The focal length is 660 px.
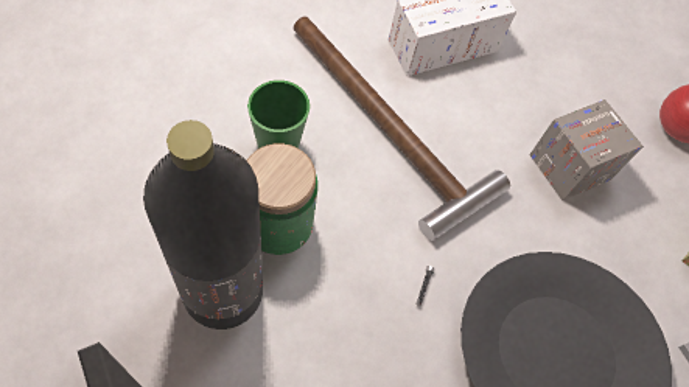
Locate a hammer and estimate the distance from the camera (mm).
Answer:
(406, 140), 775 mm

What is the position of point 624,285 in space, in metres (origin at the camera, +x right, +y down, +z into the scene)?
(0.280, 0.093, 0.722)

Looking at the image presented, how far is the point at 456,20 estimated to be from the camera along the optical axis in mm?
793

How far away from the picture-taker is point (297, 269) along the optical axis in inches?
28.23

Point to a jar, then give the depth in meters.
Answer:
(285, 196), 0.623 meters

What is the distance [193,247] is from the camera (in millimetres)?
474

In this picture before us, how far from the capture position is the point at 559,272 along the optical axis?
73.0 centimetres

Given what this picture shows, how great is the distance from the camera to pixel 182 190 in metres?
0.443

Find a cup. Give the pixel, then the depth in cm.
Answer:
[279,112], 75.9 cm

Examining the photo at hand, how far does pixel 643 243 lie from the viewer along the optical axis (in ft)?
2.535

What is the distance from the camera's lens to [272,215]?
2.073 feet

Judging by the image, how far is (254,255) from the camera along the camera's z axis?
556 millimetres

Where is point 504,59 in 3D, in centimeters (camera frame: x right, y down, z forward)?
(19.8, -17.1, 87.1)
